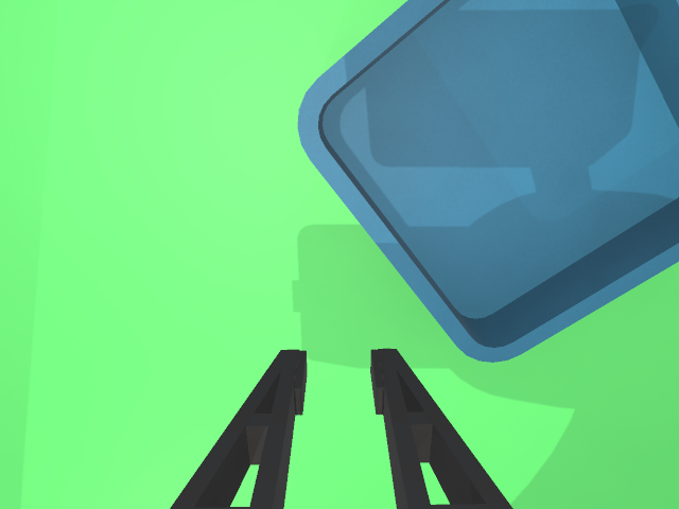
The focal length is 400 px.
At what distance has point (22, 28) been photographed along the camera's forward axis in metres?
0.116

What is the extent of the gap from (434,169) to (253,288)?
0.238 feet

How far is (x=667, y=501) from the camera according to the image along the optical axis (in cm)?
16.9

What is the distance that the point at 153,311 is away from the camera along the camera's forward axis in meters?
0.145

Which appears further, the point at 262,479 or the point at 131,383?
the point at 131,383

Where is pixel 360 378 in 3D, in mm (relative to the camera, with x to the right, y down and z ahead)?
(8, 47, 152)

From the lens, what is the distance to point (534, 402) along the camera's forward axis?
15.4 cm

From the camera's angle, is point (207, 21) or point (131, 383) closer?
point (207, 21)

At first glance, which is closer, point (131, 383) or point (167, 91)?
point (167, 91)

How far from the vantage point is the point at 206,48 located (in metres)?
0.116

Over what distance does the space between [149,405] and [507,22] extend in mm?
178

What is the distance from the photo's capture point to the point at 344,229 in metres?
0.133

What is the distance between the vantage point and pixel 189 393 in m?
0.156

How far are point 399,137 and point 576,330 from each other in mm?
94

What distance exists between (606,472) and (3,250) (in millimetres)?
242

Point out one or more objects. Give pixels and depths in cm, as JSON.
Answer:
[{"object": "tray", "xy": [508, 157], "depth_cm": 12.2}]

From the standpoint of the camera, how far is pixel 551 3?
108 mm

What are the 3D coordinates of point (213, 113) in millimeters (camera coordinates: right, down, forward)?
(-38, -42, 122)
